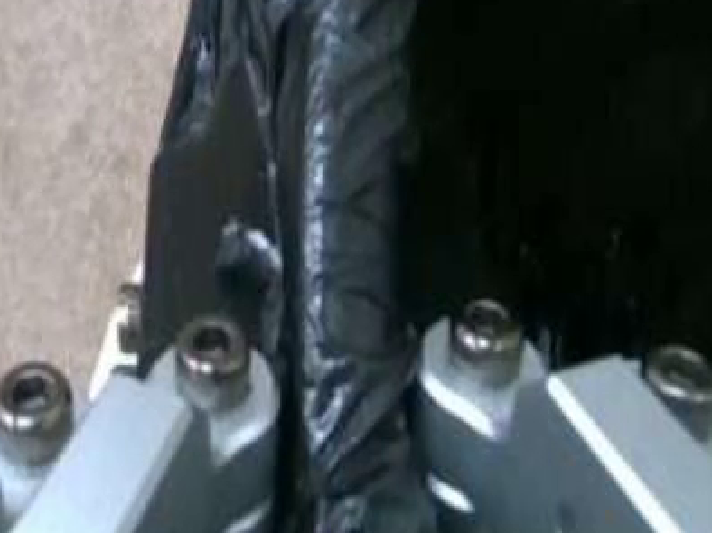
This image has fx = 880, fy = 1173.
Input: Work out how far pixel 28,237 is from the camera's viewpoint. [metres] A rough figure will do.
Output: about 0.46 m
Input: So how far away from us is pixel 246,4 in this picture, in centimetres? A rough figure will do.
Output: about 14 cm
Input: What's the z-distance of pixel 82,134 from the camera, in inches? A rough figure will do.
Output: about 19 in
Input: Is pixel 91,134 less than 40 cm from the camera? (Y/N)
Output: N
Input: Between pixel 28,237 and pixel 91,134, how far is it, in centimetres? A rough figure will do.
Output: about 6 cm
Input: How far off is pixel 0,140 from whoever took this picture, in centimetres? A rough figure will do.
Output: about 48 cm
